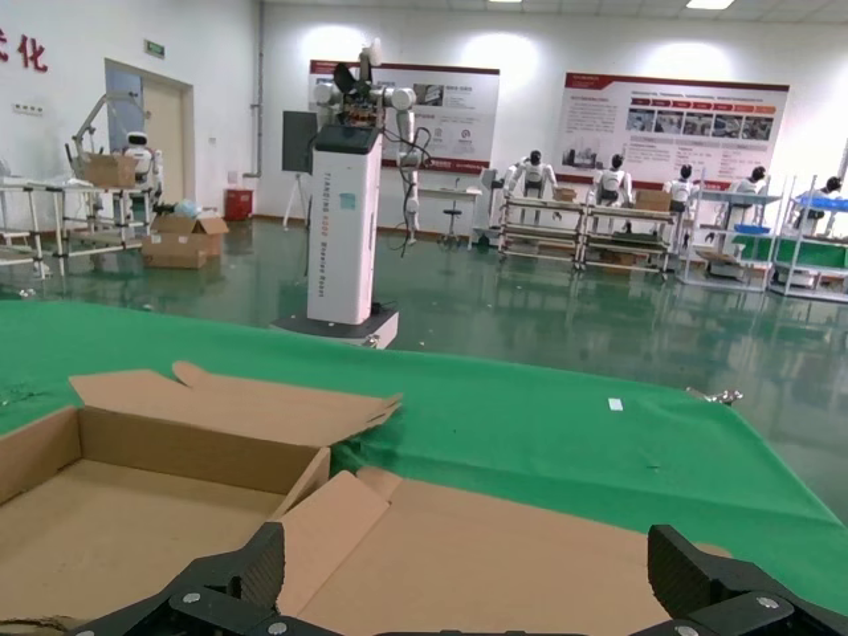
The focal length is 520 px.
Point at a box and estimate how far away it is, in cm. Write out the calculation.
Position in the image: (107, 171)
Edge pixels: (109, 186), (110, 155)
Apparent size = √((110 - 109)² + (186 - 155)²) = 31 px
Physical size ≈ 29.2 cm
Depth = focal length × physical size / apparent size = 520 × 29.2 / 31 = 489.8 cm
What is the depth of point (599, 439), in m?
0.600
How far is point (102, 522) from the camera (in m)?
0.407
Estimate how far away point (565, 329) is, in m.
3.802
